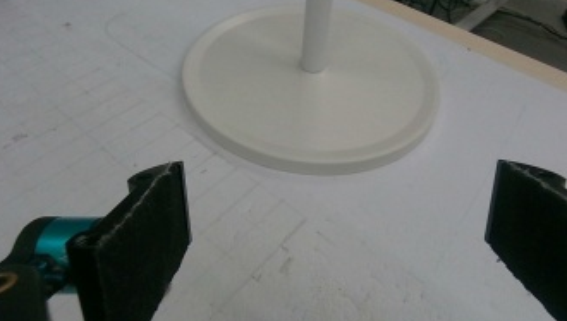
### Guess how far the spot at x=55, y=100 is from the lens. Give it in centimetres.
28

### What is the direct line distance between the spot at x=225, y=234 and the spot at x=564, y=308, in centimetres?
17

### Let me know the depth of the spot at x=564, y=308. Give it in centimetres.
7

### Between the spot at x=157, y=107 and the spot at x=344, y=102, how far is it, in centimetres?
14

### Between the spot at x=225, y=234 and the spot at x=28, y=48, which is nearer the lens?
spot at x=225, y=234

### Compute the depth of the spot at x=57, y=42 in camera coordinates. Give it in centimetres.
33

### Checking: how far is the spot at x=344, y=102 from my camera right now, in centimetres?
28

